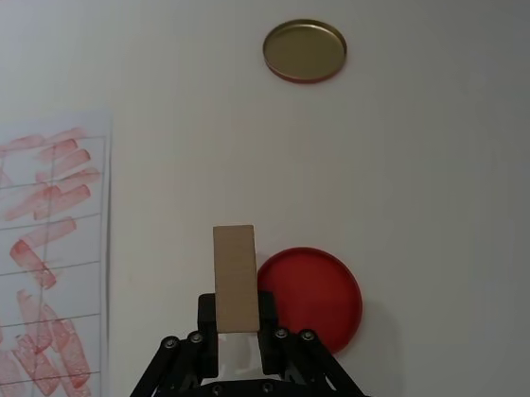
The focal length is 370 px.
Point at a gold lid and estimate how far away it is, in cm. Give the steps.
Position in the image: (304, 49)
Opposite edges: (263, 51), (346, 51)
Size in pixels = 346 − 263 = 83 px
Physical size ≈ 6.6 cm
Distance from the camera = focal length × physical size / size in pixels = 370 × 6.6 / 83 = 29.4 cm
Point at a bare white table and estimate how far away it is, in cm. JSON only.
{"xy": [416, 171], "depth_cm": 25.0}
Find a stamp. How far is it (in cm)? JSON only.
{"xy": [237, 279], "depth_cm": 16.0}
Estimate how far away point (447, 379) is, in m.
0.198
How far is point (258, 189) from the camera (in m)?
0.253
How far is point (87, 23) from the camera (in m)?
0.333
